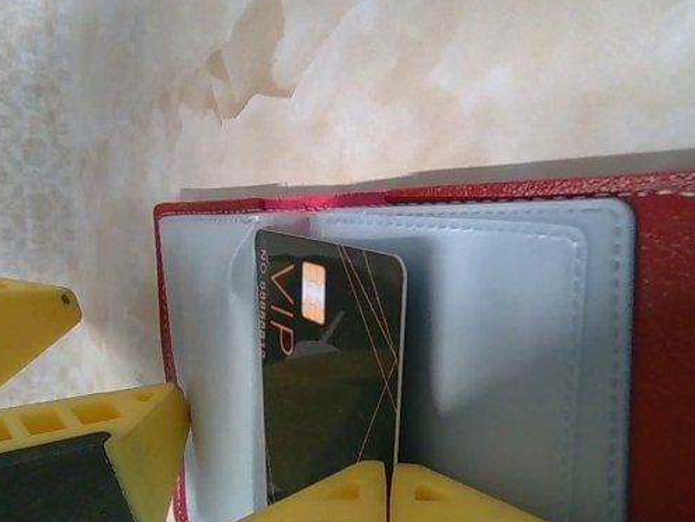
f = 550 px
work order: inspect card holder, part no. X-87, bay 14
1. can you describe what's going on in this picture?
a dark card with gold-coloured lines and lettering sits on the clear plastic sleeves of an open red holder. yellow gripper fingers reach in from the bottom and left. behind it all is a pale, mottled beige surface with a torn-looking patch near the top.
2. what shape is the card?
rectangular with rounded corners
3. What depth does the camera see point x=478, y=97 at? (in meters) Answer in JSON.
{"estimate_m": 0.089}
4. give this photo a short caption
gripper reaching for a vip card
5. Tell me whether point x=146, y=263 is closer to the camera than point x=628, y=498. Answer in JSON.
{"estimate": false}
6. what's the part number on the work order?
the part number is X-87.
